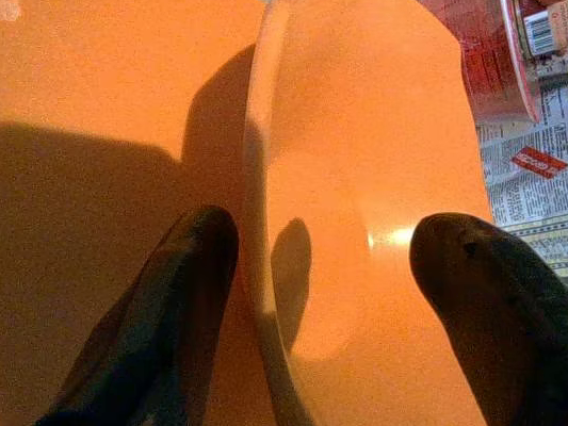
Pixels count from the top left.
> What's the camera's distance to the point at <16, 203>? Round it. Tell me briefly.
9 centimeters or so.
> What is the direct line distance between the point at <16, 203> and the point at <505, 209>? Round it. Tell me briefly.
Estimated: 32 centimeters.
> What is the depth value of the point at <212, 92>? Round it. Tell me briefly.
14 centimeters or so.
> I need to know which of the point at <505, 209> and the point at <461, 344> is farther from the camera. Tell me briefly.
The point at <505, 209>, it's more distant.
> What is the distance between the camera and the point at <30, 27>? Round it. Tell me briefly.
9 centimeters.
